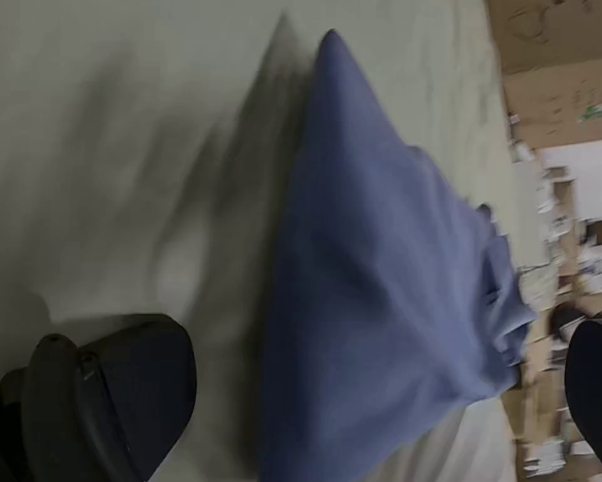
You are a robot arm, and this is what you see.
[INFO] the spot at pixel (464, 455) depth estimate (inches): 13
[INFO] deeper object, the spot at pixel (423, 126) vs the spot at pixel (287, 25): spot at pixel (423, 126)
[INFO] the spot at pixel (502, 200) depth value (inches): 22
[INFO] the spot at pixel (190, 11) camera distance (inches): 4
